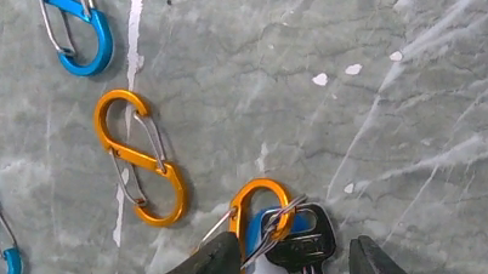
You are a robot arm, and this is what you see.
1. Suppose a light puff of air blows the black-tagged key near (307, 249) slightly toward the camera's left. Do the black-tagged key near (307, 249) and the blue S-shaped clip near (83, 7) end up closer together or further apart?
Closer together.
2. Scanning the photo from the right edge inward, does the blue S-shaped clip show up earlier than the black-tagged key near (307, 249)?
No.
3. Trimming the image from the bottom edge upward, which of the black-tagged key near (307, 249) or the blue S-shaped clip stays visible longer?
The blue S-shaped clip.
